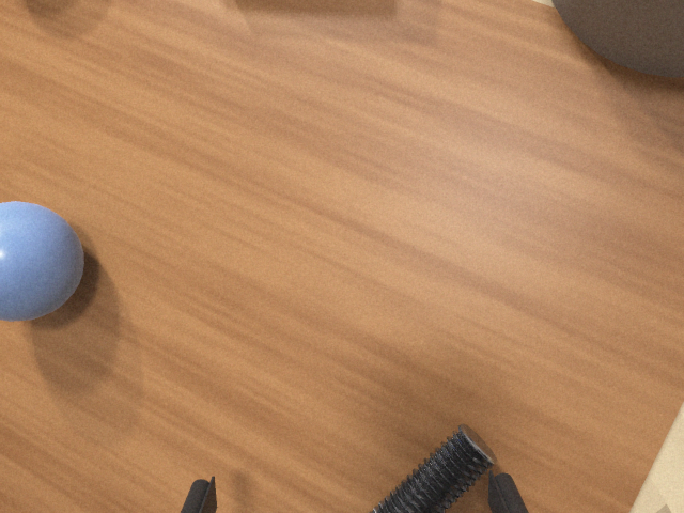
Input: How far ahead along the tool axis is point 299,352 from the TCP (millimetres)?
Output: 44 mm
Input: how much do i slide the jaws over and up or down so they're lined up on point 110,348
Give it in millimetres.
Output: 92 mm to the left and 18 mm up
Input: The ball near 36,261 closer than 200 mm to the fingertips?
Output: yes
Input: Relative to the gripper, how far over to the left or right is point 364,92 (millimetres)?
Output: 5 mm to the right
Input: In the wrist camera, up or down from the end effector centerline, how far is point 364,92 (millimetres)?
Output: 113 mm up
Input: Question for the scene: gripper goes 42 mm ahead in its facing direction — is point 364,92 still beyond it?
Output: yes
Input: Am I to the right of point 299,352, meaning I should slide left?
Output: yes
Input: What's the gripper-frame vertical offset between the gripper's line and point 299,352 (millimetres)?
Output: 23 mm up
